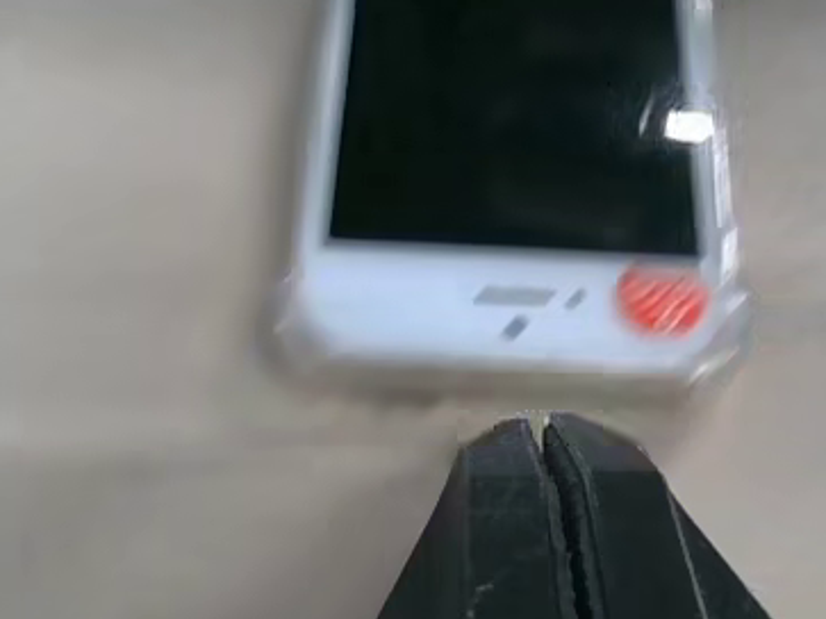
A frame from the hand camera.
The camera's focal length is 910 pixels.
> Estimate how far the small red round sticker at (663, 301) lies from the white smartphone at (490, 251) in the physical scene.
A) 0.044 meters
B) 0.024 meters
B
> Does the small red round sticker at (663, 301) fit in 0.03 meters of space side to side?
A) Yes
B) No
A
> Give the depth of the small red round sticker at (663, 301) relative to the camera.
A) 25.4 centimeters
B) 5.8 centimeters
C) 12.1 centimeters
C
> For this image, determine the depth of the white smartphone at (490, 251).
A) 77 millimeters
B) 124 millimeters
B
